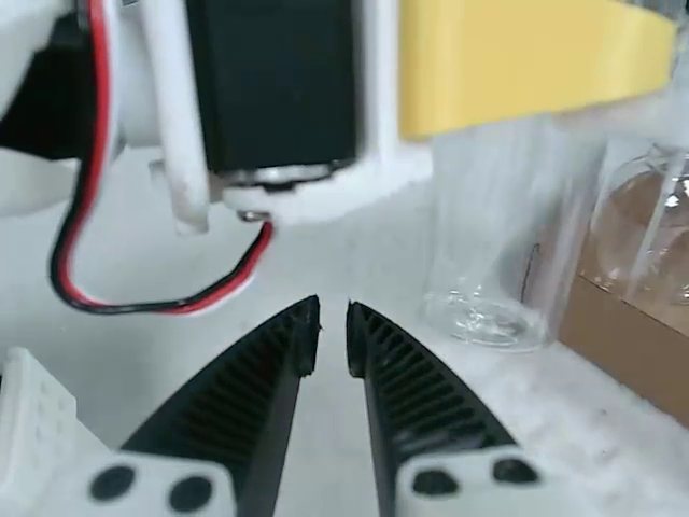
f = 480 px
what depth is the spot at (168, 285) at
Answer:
Roughly 31.9 cm.
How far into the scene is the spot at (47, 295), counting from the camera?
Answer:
It's roughly 32.0 cm from the lens.
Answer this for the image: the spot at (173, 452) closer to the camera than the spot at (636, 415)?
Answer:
yes
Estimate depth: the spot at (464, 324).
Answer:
Around 27.9 cm.
